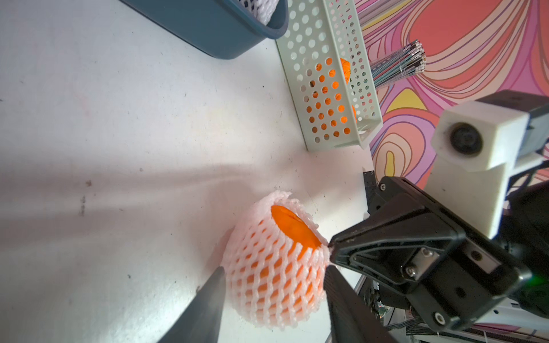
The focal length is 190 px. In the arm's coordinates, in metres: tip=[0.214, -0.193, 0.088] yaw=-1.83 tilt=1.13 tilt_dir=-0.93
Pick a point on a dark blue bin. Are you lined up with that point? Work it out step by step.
Dark blue bin: pixel (216, 25)
Going straight down, the gripper lands at: (194, 264)
Offset right in the picture ≈ -0.029 m (as if seen from straight overhead; perspective puts the point's pixel right of the landing spot)
Offset up in the picture ≈ 0.157 m
Picture right, in the arm's axes = (cos(yaw), sin(yaw)) = (cos(-1.83), sin(-1.83)) = (-0.256, -0.967)
Picture up, in the arm's axes = (-sin(yaw), cos(yaw)) = (0.967, -0.256)
Move = offset right · picture right + offset up · picture up = -0.029 · (-0.256, -0.967) + 0.157 · (0.967, -0.256) = (0.159, -0.012) m
Target = tip + move = (0.214, -0.193) + (0.159, -0.012) = (0.373, -0.205) m
Distance to move = √(0.159² + (-0.012)²) = 0.159 m
Lined up (within 0.02 m)? 0.159 ≥ 0.02, so no
